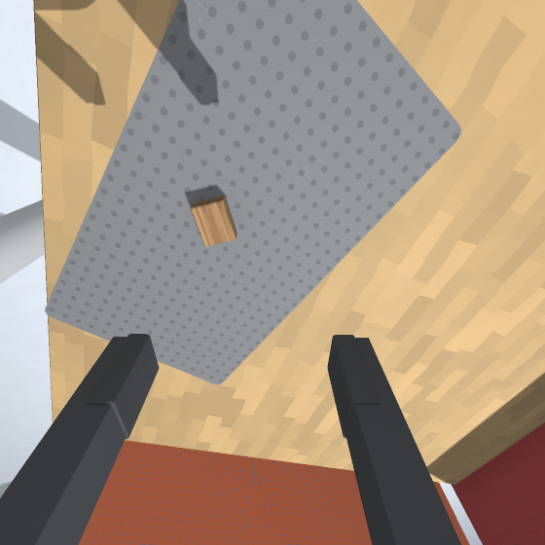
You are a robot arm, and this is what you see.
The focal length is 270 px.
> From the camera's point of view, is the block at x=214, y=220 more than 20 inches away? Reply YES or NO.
NO.
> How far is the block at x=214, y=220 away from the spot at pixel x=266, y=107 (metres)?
0.109 metres.
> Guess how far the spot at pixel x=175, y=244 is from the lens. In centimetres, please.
29.7 centimetres.
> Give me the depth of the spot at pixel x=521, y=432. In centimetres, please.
53.7 centimetres.
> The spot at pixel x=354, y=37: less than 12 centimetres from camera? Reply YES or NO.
NO.
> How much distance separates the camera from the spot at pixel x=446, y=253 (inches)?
12.6 inches.
